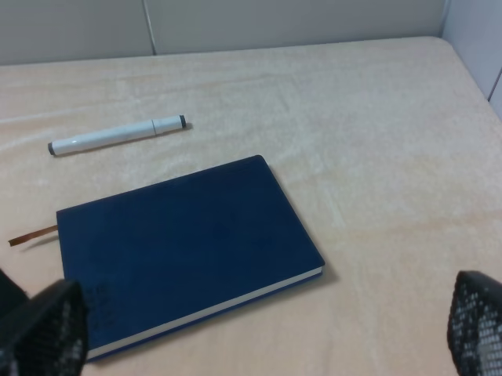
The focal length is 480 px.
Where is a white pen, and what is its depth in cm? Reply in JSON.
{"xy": [149, 128], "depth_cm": 53.1}
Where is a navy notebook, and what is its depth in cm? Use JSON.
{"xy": [168, 254], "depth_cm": 41.4}
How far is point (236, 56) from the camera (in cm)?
64.1
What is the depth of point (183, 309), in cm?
38.1
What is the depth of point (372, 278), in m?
0.42
